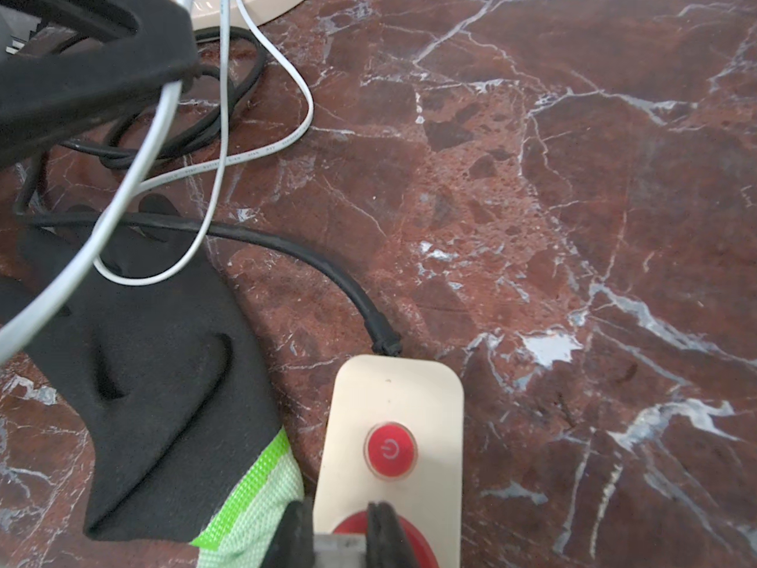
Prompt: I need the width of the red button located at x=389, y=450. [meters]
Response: 0.017

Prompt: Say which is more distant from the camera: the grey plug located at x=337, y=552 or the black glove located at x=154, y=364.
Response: black glove

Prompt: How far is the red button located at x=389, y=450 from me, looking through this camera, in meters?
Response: 0.129

